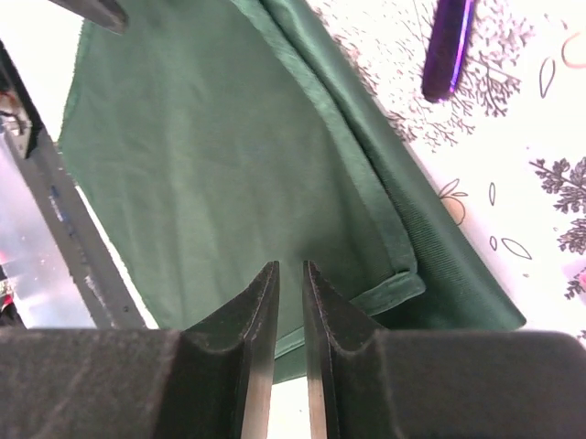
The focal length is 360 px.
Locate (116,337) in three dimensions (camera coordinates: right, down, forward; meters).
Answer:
(-0.017, 0.011, 0.034)

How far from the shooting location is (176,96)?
0.18 metres

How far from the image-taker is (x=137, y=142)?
22.1cm

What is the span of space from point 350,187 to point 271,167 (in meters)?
0.04

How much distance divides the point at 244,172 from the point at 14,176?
407 mm

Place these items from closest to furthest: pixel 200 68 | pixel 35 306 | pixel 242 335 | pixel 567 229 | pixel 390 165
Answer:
pixel 242 335 → pixel 567 229 → pixel 390 165 → pixel 200 68 → pixel 35 306

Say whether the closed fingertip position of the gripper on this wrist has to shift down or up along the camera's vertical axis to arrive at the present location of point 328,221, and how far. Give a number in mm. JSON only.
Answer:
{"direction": "up", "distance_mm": 20}

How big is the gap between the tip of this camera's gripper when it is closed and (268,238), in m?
0.03

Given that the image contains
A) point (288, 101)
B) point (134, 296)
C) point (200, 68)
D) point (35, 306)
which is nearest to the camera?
point (288, 101)

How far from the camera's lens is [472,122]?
105mm

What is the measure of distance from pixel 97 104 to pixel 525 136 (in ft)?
0.81

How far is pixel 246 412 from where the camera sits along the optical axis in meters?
0.06

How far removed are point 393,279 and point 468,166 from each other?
0.156 feet

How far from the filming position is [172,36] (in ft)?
0.56

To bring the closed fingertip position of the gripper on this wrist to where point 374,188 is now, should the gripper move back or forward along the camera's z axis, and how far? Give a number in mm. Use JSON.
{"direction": "back", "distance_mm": 22}

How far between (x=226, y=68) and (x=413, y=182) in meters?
0.10

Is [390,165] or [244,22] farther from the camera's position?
[244,22]

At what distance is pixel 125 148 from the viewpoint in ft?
0.76

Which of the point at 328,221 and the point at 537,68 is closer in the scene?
the point at 537,68

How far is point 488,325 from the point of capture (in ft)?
0.39

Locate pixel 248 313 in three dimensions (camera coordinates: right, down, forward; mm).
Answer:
(-11, 23, 91)

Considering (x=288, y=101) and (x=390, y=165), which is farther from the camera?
(x=288, y=101)

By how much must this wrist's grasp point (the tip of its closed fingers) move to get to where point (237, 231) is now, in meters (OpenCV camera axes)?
(-0.027, -0.015, 0.036)

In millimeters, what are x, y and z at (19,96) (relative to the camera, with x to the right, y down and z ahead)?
(-254, -118, 330)

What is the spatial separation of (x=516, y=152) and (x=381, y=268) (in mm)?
60

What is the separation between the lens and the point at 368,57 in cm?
11.8

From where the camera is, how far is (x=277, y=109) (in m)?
0.14
